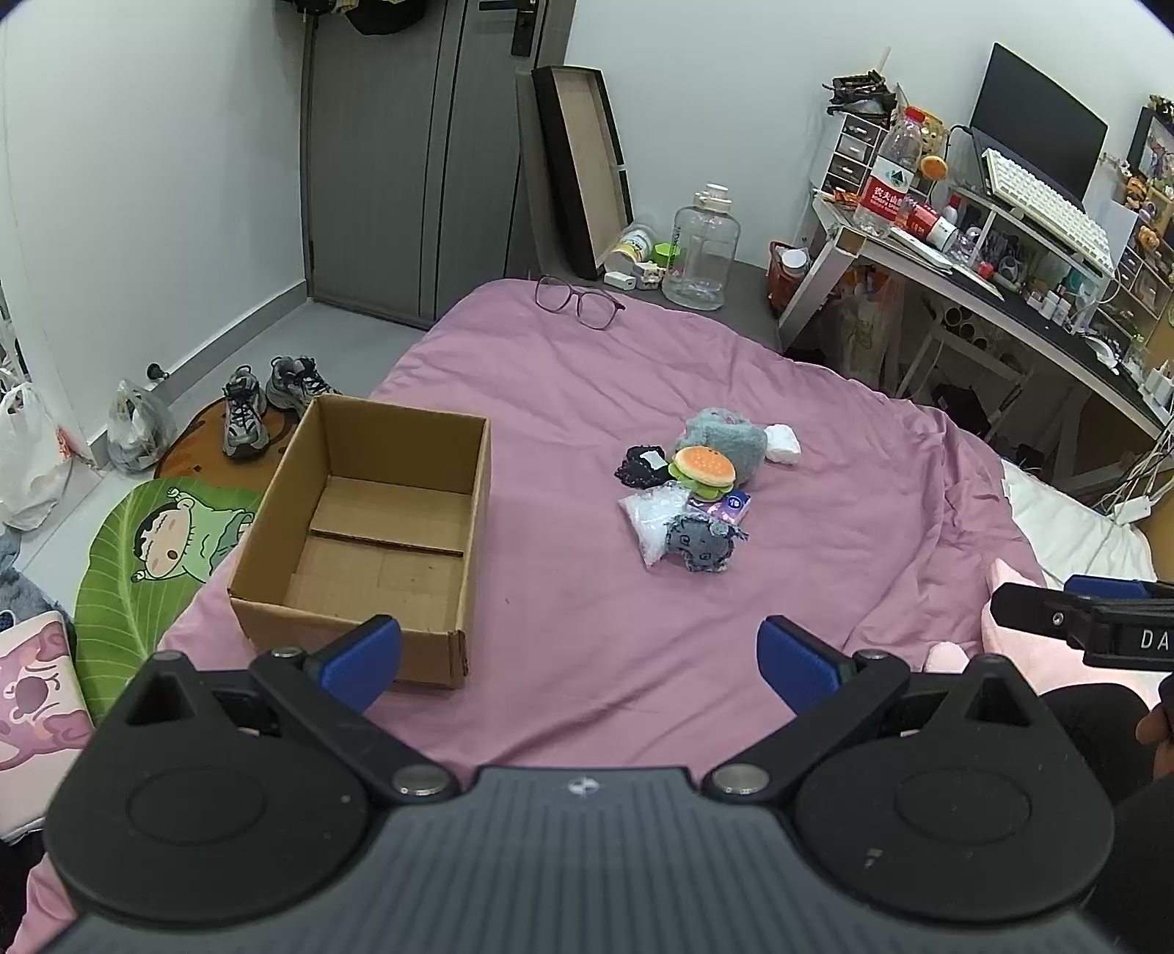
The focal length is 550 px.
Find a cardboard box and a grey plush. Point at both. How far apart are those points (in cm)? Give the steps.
Cardboard box: pixel (373, 508), depth ≈ 46.3 cm
Grey plush: pixel (719, 428), depth ≈ 53.4 cm
Offset across the image ≈ 33.3 cm
Depth offset = 53.4 − 46.3 = 7.1 cm
Straight-line distance = √(offset across the image² + depth offset²) = √(33.3² + 7.1²) = 34.0 cm
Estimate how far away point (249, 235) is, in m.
1.239
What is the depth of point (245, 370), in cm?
110.4
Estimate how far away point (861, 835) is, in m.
0.046
